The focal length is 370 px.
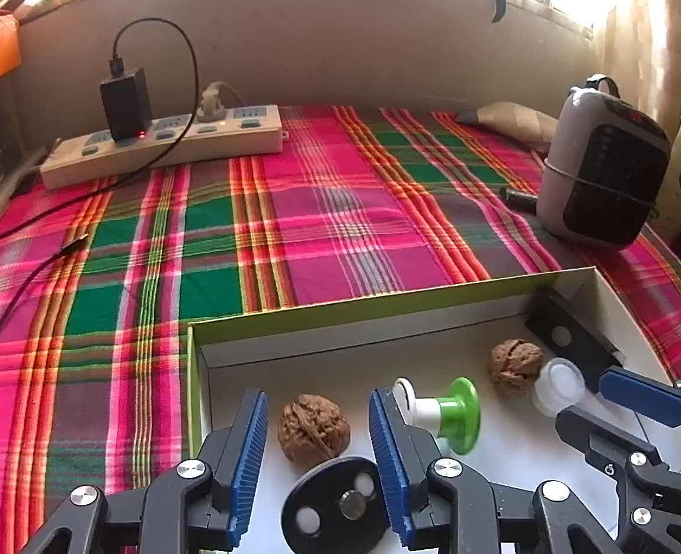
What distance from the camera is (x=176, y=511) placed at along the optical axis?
5.7cm

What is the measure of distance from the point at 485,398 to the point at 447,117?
0.413 meters

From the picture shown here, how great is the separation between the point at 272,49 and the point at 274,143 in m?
0.183

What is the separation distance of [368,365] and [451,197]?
0.179 metres

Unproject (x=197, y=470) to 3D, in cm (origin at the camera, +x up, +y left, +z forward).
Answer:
(-4.4, 3.3, 7.1)

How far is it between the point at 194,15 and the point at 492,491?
0.502m

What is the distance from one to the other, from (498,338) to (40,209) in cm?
39.0

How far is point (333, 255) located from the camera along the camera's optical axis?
228 millimetres

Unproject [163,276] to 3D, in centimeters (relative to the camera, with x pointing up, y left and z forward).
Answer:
(0.1, 10.7, 20.4)

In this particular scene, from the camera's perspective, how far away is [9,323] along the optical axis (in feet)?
0.536

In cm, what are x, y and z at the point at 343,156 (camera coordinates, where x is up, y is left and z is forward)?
(11.4, -0.4, 33.2)

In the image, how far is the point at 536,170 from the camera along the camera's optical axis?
37.5 centimetres

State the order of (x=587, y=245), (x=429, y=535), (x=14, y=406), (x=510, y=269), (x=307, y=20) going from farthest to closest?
1. (x=307, y=20)
2. (x=587, y=245)
3. (x=510, y=269)
4. (x=14, y=406)
5. (x=429, y=535)

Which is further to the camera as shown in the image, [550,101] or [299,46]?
[550,101]

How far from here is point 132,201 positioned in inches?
10.29

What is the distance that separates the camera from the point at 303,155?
0.328 metres

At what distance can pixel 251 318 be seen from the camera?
147mm

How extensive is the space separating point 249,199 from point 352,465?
0.678 ft

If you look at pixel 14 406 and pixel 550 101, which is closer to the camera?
pixel 14 406

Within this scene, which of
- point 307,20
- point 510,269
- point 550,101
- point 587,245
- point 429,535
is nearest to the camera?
point 429,535

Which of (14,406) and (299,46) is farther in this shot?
(299,46)

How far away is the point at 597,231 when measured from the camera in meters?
0.252

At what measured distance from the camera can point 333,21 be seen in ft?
1.264
